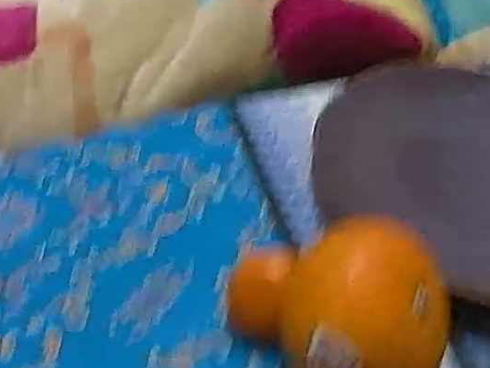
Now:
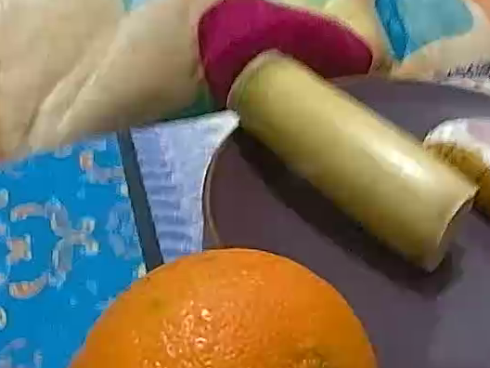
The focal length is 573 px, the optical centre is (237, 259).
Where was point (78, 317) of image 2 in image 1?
[218, 246]
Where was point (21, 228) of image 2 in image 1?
[156, 177]
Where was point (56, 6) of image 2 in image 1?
out of view
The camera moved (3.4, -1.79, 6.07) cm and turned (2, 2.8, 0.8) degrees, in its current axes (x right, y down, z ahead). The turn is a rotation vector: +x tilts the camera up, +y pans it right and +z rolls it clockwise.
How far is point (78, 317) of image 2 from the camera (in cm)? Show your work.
Match in image 1: (218, 246)
Lens distortion: too large to triangulate
Depth by eye ~ 19.5 cm
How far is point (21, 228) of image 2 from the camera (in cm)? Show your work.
Match in image 1: (156, 177)
Lens distortion: too large to triangulate
Depth by eye ~ 22.7 cm
